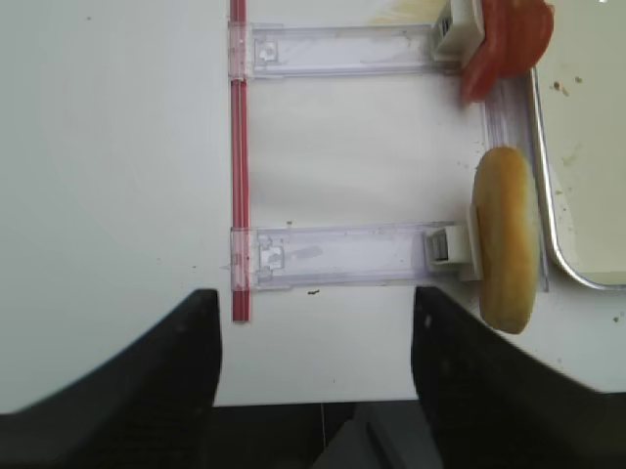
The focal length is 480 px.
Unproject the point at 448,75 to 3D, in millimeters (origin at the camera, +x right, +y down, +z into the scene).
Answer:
(89, -91, 321)

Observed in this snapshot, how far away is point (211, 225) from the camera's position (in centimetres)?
30.3

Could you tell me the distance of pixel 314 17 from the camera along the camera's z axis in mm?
326

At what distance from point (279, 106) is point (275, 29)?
5.4 cm

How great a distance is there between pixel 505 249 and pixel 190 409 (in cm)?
16.0

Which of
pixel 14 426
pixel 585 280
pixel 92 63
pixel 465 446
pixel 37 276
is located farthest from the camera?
pixel 92 63

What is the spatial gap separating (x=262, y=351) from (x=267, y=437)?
0.205ft

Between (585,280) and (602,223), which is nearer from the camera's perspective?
(585,280)

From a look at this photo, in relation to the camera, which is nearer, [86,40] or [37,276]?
[37,276]

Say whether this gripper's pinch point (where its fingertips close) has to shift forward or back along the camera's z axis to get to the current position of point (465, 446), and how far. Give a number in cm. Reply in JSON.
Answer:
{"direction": "back", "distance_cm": 3.5}

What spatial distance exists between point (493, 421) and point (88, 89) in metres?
0.320

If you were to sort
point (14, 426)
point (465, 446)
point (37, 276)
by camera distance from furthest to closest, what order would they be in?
point (37, 276) > point (465, 446) > point (14, 426)

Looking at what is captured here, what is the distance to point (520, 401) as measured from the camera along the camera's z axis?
0.225 feet

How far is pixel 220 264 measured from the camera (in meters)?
0.299

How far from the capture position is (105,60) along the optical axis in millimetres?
319

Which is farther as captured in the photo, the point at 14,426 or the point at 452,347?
the point at 452,347

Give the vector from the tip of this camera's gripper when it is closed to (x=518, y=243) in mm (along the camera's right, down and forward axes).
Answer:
(87, -14, 85)

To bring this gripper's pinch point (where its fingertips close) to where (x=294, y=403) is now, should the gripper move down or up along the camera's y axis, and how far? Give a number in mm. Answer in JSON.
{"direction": "down", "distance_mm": 86}

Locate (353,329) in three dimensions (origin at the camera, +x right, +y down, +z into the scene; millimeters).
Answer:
(24, 72, 294)

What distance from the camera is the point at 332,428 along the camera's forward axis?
30.8cm

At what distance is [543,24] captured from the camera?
0.266m

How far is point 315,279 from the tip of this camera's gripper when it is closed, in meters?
0.178

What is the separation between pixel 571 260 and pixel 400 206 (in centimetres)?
11.1

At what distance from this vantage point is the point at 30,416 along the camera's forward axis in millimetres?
65

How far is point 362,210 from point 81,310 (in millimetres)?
183

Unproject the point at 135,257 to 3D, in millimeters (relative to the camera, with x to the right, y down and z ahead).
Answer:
(-111, 28, 299)

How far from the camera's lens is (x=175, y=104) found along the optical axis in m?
0.315
